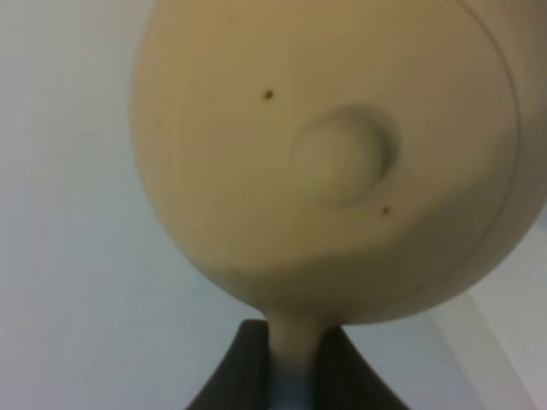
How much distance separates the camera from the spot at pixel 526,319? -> About 25.6cm
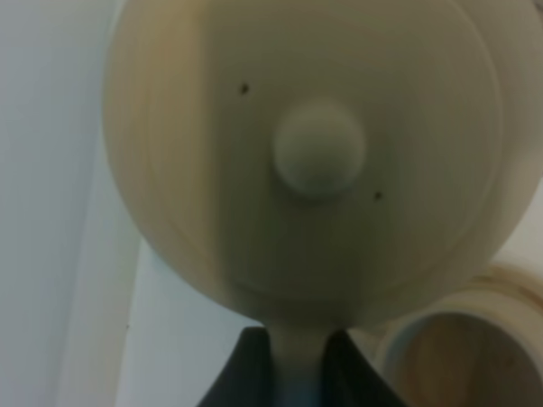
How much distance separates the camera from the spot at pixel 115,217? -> About 28.9cm
